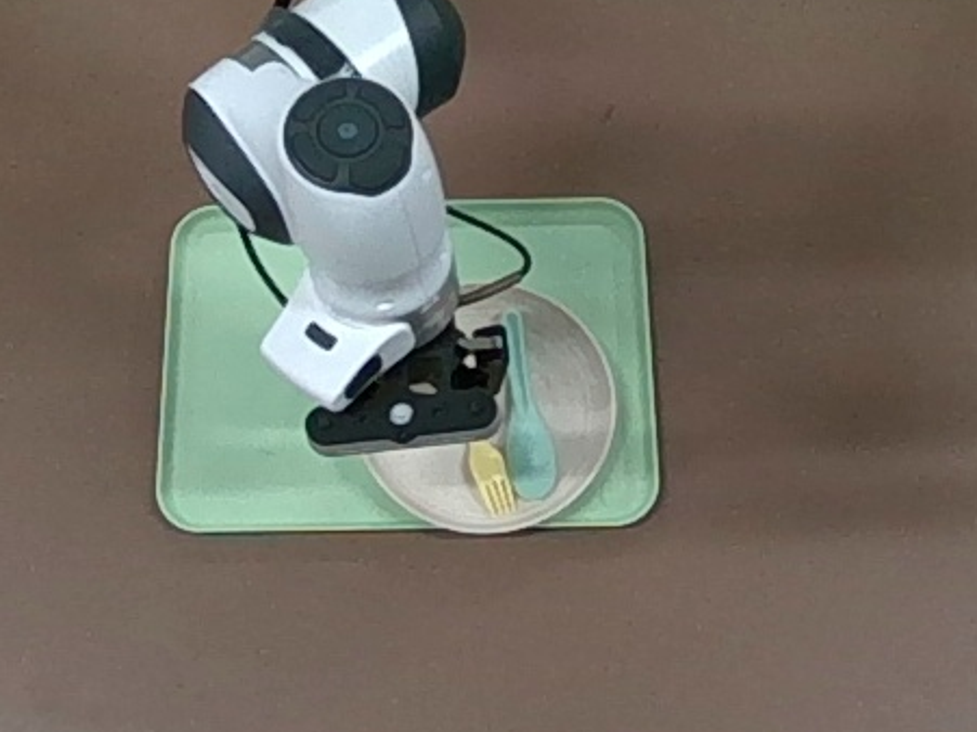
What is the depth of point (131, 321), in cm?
114.4
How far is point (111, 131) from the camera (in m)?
1.21
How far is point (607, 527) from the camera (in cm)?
108.4
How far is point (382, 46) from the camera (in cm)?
82.5
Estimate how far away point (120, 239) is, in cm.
117.7
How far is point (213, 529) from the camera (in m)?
1.09
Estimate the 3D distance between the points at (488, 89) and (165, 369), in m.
0.36
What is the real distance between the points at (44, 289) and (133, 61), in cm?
21.7
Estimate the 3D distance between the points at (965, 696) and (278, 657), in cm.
49.8
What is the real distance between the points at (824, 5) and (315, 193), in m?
0.67
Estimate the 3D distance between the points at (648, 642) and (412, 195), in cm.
45.5
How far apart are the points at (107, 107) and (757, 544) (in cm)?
64.4
